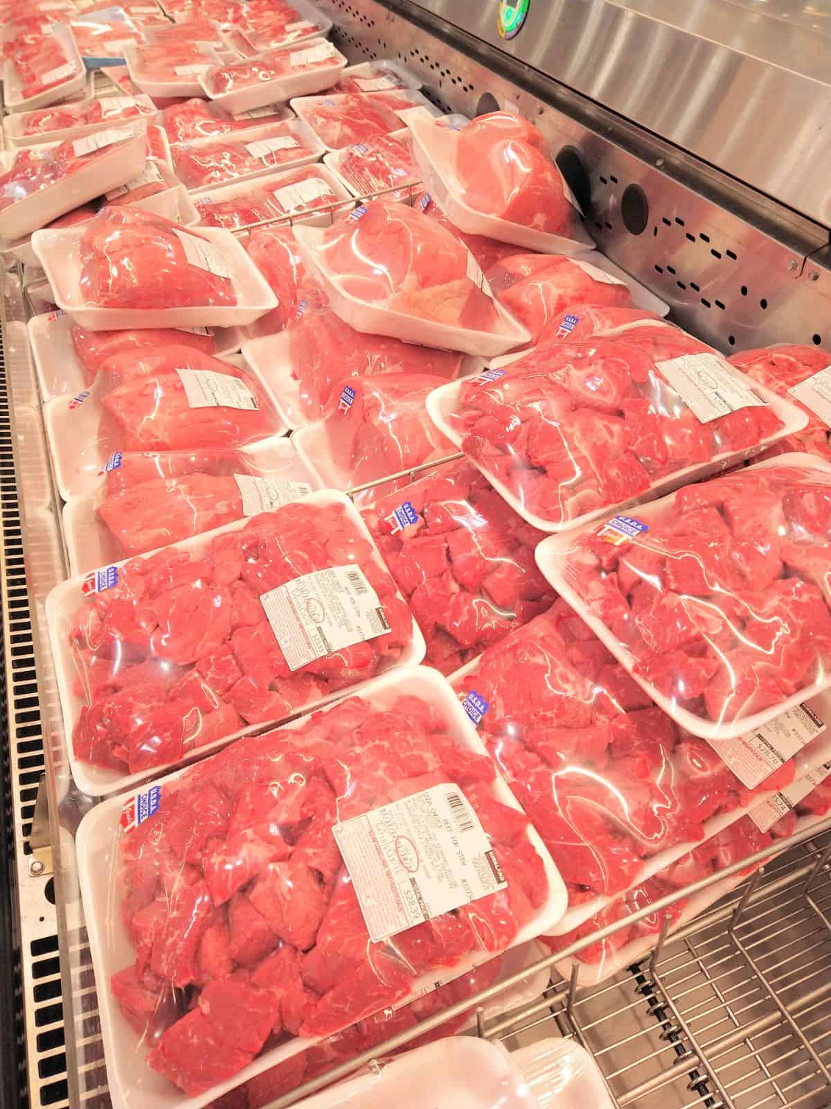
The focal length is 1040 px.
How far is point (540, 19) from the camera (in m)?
0.909
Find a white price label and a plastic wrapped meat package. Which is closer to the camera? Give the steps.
White price label: at (417, 859), depth ≈ 53.0 cm
Plastic wrapped meat package: at (609, 421), depth ≈ 69.1 cm
Depths: 53.0 < 69.1
Answer: white price label
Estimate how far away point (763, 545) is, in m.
0.611
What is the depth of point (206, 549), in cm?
70.0
